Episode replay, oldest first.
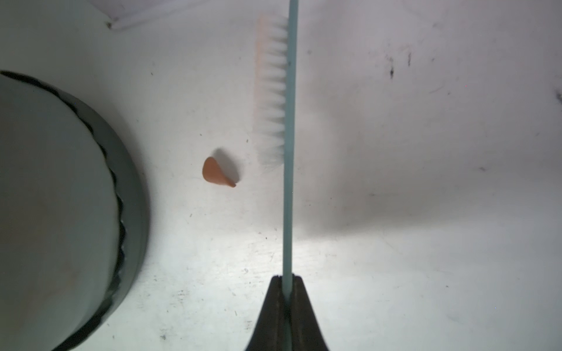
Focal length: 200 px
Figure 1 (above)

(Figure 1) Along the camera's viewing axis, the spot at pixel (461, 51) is 12.8 cm out.
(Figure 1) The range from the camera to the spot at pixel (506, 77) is 12.5 cm.
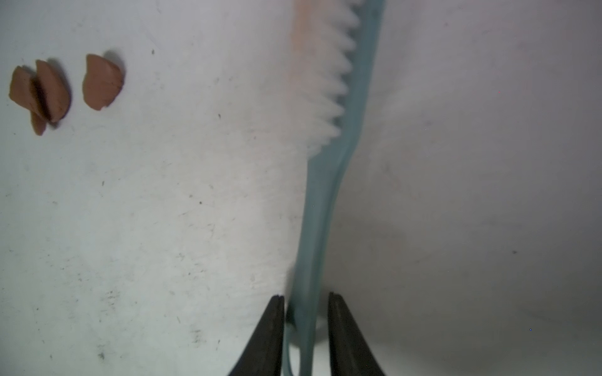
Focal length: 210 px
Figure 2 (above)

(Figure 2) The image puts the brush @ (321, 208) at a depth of 9.0 cm.
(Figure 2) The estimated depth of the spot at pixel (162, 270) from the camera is 11.6 cm.
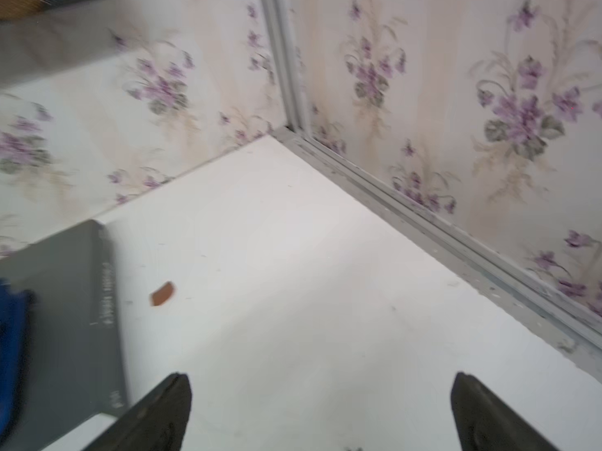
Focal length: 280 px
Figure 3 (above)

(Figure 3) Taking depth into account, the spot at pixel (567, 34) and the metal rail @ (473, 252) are 20.5 cm apart.
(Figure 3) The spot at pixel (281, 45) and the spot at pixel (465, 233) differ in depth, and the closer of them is the spot at pixel (465, 233).
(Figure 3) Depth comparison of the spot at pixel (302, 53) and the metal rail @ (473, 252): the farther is the spot at pixel (302, 53).
